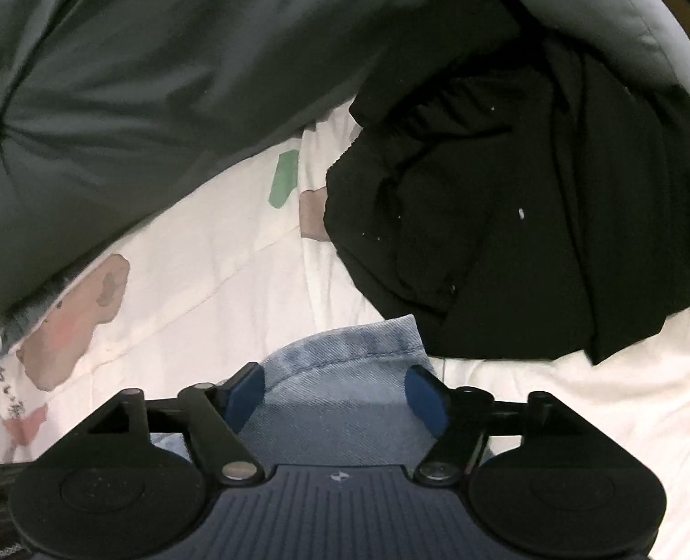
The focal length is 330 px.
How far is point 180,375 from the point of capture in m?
0.20

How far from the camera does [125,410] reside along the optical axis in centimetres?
7.3

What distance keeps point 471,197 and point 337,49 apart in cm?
14.3

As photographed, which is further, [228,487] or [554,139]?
[554,139]

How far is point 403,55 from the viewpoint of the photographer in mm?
180

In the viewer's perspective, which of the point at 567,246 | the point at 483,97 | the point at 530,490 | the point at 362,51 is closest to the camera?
the point at 530,490

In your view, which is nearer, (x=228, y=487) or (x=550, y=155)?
(x=228, y=487)

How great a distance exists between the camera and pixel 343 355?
141 millimetres

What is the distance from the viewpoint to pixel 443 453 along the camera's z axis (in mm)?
61

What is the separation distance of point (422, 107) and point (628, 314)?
6.57 inches

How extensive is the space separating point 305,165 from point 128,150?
146mm

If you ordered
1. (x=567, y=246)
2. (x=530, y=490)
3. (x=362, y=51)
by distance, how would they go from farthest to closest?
1. (x=362, y=51)
2. (x=567, y=246)
3. (x=530, y=490)

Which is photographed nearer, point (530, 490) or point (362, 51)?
point (530, 490)

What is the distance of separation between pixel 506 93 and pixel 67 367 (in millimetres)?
401

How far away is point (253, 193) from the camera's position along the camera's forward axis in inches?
9.80

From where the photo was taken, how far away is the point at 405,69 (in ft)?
0.60

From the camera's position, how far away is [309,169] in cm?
24.0

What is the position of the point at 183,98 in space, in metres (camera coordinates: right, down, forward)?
(-0.119, -0.136, 0.202)

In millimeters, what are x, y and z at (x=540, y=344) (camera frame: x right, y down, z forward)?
(100, 31, 148)

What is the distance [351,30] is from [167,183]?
0.637 ft

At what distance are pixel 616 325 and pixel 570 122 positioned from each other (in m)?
0.11

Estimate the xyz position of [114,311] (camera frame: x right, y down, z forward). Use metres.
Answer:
(-0.193, 0.024, 0.233)

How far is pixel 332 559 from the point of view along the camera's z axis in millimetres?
36
